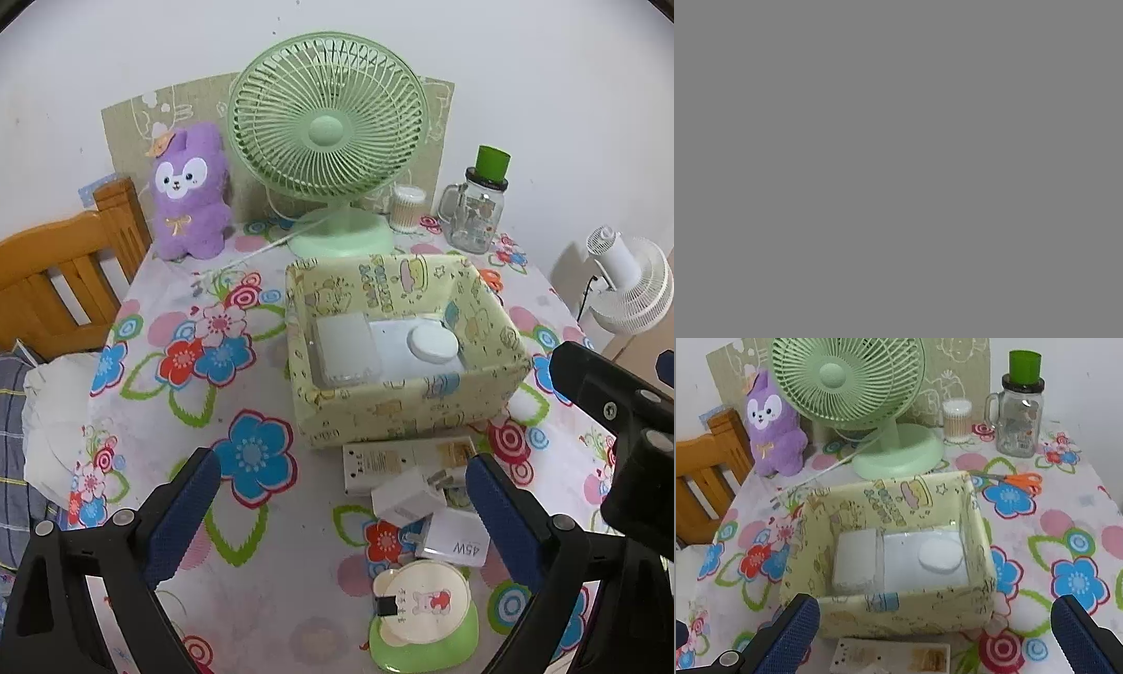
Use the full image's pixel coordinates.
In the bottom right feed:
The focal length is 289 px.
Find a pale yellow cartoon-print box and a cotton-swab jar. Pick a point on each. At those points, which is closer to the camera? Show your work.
Pale yellow cartoon-print box: at (899, 614), depth ≈ 24.2 cm
Cotton-swab jar: at (958, 420), depth ≈ 50.6 cm
Depths: 24.2 < 50.6
Answer: pale yellow cartoon-print box
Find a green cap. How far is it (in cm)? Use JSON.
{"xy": [1025, 368], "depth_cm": 38.4}
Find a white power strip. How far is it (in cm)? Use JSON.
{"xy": [890, 659], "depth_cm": 25.8}
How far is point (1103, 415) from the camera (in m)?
0.592
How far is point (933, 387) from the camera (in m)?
0.542
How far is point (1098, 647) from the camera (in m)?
0.072
